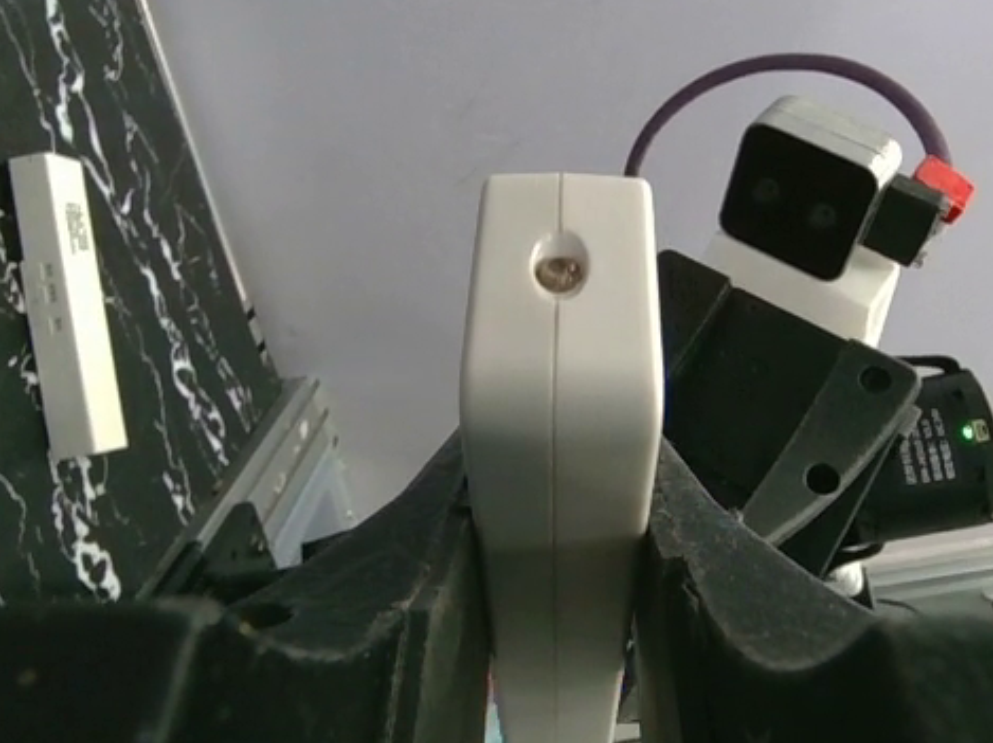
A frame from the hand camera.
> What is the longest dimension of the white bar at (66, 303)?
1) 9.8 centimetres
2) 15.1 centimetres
2
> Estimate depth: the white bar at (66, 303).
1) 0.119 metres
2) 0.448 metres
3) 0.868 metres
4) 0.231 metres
2
